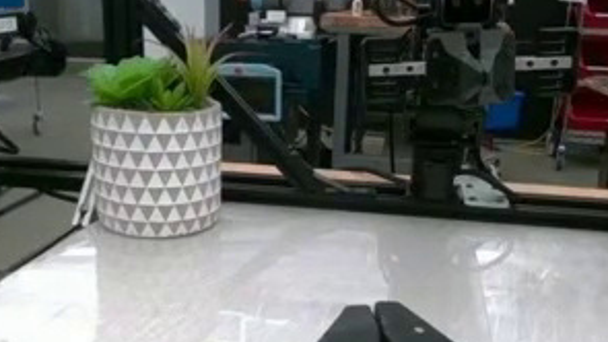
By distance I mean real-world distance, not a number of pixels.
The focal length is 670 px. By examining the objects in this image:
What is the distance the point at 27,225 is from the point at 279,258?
2.82 meters

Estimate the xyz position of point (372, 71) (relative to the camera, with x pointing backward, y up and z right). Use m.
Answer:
(-0.598, 0.088, 0.060)

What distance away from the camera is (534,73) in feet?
1.94

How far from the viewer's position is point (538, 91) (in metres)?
0.60

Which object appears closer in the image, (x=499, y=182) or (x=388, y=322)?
(x=388, y=322)

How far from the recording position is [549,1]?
4342mm

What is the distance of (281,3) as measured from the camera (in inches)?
114.41

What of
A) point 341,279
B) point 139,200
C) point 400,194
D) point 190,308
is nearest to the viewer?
point 190,308

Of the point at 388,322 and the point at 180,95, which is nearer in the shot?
the point at 388,322

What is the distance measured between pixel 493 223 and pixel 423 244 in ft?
0.37

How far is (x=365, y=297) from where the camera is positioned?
538 millimetres

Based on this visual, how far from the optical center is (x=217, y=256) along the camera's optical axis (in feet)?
2.00

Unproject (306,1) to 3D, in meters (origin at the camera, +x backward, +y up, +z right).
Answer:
(-2.878, 0.717, 0.008)

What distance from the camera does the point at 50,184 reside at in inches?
32.06

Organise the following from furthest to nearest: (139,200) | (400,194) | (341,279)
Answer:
(400,194), (139,200), (341,279)

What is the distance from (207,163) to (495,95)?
277 millimetres

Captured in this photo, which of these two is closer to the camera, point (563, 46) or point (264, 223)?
point (563, 46)

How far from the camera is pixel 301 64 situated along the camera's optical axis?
9.248ft

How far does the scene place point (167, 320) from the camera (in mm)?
486

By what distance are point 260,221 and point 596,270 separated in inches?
13.13

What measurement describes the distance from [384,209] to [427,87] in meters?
0.17

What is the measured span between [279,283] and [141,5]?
0.36m

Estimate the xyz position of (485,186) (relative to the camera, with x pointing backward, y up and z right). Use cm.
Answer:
(-75.7, -1.8, 20.6)
